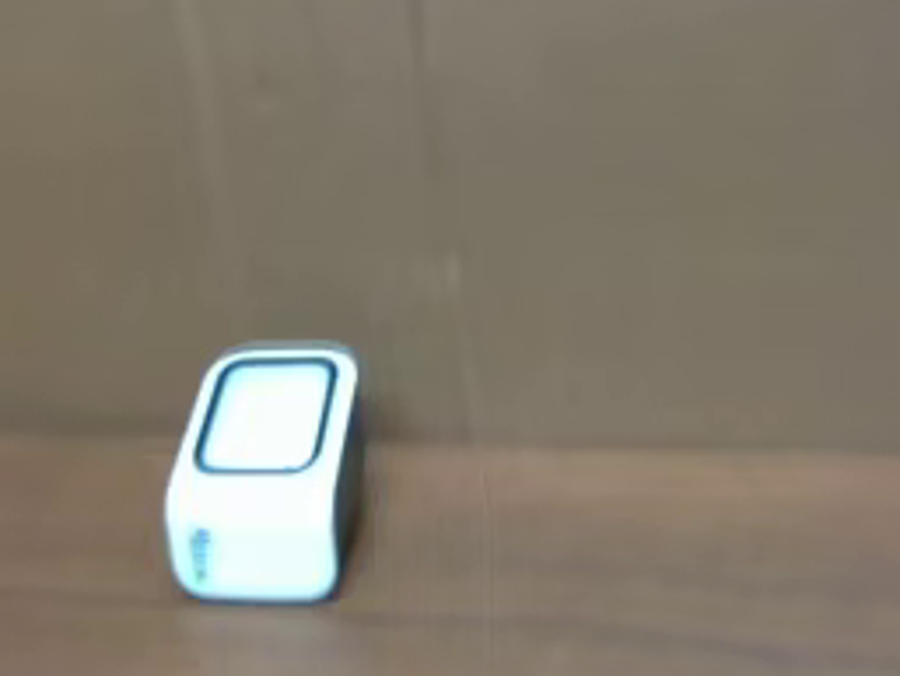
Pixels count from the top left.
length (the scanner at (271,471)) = 14.4 centimetres.
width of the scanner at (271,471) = 9.8 centimetres.
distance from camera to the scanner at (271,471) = 58.9 centimetres.
